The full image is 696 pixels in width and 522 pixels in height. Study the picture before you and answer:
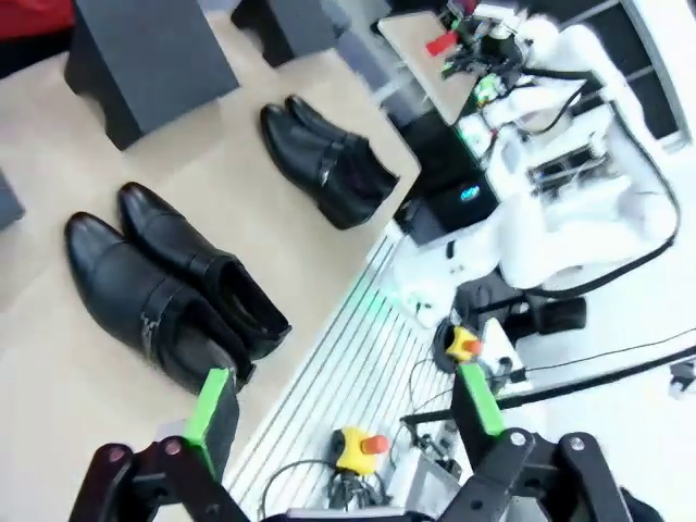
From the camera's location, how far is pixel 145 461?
0.330ft

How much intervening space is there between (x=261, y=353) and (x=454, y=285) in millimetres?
659

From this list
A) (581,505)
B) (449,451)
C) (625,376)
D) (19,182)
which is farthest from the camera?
(449,451)

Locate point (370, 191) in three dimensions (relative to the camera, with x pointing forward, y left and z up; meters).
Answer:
(0.690, -0.041, 0.133)

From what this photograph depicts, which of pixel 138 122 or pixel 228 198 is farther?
pixel 228 198

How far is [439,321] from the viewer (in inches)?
42.83

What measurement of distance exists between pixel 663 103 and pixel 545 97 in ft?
7.609

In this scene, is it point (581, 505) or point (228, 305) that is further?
point (228, 305)

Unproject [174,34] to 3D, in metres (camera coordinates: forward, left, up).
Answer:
(0.459, 0.248, 0.334)

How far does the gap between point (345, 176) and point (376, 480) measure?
2.049 feet

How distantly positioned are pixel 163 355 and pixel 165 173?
0.885ft

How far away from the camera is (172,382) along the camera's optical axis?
41.9cm

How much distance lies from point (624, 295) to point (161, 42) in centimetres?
308.3

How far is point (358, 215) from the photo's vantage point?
2.253 feet

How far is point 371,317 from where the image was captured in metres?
0.926

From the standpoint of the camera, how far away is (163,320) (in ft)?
1.154

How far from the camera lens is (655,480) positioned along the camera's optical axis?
1413 millimetres

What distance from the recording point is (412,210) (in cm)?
251.3

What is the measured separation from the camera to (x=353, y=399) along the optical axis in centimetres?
80.5

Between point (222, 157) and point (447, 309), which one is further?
point (447, 309)

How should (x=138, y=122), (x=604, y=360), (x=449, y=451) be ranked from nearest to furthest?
(x=138, y=122)
(x=449, y=451)
(x=604, y=360)

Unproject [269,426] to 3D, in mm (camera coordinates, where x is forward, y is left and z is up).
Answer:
(646, 137, -281)

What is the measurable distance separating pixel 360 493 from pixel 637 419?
6.579 ft
